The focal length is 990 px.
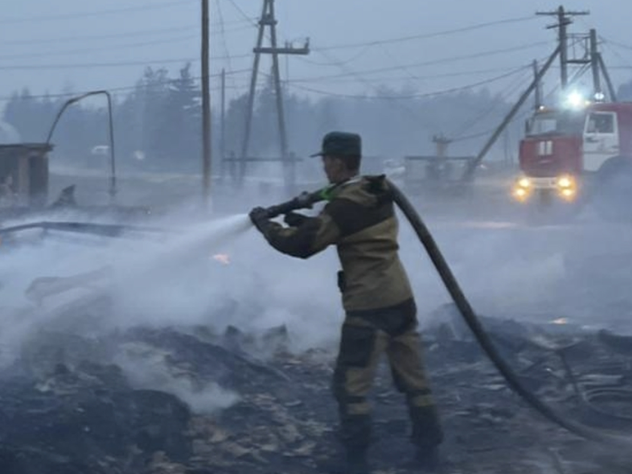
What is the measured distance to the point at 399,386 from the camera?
5.49m

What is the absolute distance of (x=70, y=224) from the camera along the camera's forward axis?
10269mm

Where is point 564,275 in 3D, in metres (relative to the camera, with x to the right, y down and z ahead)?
(3.93, 0.62, 16.41)

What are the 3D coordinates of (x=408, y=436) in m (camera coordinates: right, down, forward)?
(0.55, 1.21, 6.09)

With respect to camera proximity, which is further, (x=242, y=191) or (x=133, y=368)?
(x=242, y=191)

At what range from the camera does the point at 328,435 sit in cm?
613

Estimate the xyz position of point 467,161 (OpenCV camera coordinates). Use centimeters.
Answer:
(509, -256, 3455)

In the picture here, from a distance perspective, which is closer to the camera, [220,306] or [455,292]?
[455,292]

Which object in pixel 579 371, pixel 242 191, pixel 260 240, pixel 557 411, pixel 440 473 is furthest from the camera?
pixel 242 191

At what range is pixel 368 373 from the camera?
17.5 feet

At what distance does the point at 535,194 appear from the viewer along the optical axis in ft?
76.5

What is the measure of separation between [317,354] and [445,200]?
20992 millimetres

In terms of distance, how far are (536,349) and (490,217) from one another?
1622 cm

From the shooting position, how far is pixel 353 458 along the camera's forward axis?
5.31 meters

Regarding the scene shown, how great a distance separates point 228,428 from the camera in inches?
242

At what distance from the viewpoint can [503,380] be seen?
7.71 metres

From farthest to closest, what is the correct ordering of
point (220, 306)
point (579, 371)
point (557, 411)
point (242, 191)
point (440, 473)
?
point (242, 191) > point (220, 306) > point (579, 371) > point (557, 411) > point (440, 473)

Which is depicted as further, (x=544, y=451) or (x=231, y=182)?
(x=231, y=182)

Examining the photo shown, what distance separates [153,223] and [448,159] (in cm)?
2090

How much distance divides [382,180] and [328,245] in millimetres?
481

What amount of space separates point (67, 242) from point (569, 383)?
521cm

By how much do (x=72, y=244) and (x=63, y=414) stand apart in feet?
15.5

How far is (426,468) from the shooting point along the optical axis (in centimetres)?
547
